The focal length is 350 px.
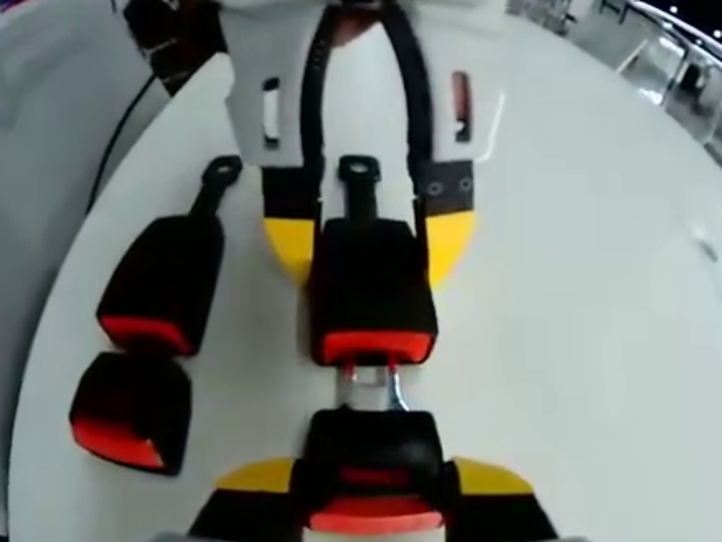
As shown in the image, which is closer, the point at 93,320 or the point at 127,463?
the point at 127,463

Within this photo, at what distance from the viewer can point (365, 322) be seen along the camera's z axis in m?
0.134

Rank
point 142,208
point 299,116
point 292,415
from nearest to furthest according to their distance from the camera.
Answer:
point 299,116 → point 292,415 → point 142,208

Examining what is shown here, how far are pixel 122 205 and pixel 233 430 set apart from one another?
18.9cm

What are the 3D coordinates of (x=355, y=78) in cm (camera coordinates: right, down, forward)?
(-0.7, -22.7, 36.4)

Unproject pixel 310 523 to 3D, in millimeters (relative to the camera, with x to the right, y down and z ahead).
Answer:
(-17, 84, 94)

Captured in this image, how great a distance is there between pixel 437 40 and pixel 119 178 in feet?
0.864

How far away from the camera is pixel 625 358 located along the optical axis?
0.165 m

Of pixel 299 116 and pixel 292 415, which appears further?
pixel 292 415

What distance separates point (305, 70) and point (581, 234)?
22.8 cm

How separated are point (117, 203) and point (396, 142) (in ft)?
0.736

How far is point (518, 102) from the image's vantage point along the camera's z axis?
1.248 feet

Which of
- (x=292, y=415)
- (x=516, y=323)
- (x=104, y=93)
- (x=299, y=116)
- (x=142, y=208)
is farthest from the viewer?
(x=104, y=93)

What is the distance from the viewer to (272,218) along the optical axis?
0.137 metres

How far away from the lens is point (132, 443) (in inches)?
3.74

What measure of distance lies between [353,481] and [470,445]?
0.062m

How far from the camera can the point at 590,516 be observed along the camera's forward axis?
0.109 metres

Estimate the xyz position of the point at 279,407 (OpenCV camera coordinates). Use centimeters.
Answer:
(-3.5, 5.8, 13.8)

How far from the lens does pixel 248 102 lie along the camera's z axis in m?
0.106

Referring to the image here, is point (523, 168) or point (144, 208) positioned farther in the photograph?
point (523, 168)

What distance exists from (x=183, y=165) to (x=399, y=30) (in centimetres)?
21.1

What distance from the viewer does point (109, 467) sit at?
10.9 cm

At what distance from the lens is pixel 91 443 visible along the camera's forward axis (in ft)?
0.309
